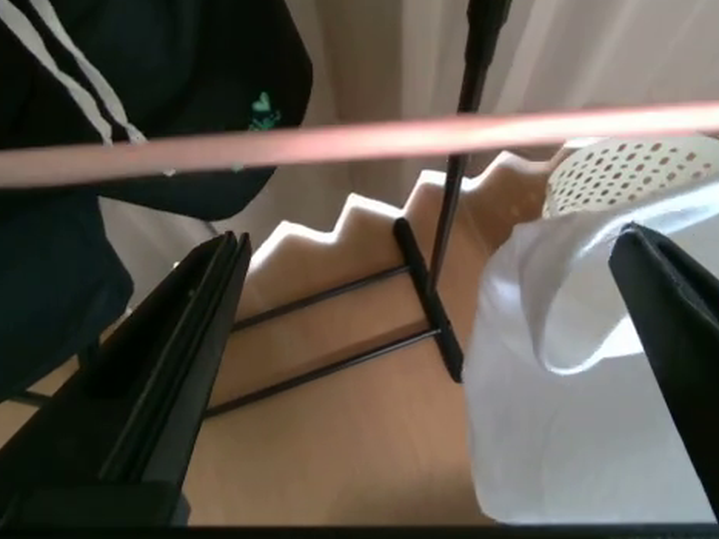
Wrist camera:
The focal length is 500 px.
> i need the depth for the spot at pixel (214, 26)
44.8 cm
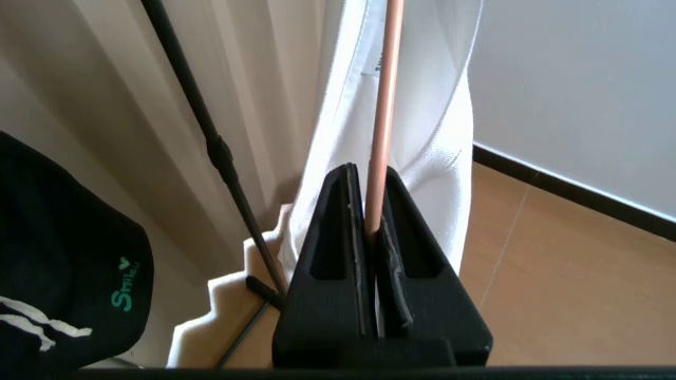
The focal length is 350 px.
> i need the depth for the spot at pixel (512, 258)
130.6 cm
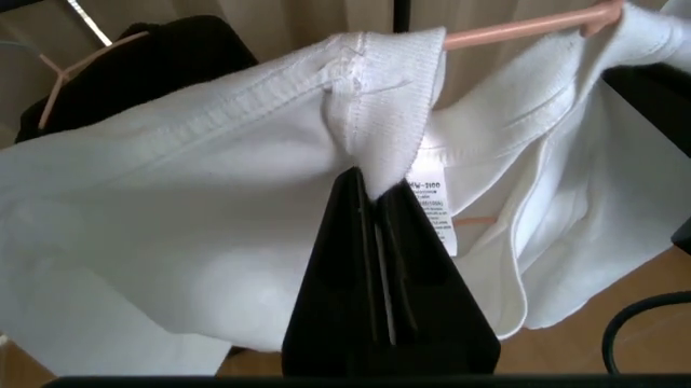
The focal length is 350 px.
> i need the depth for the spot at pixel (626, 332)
114.5 cm
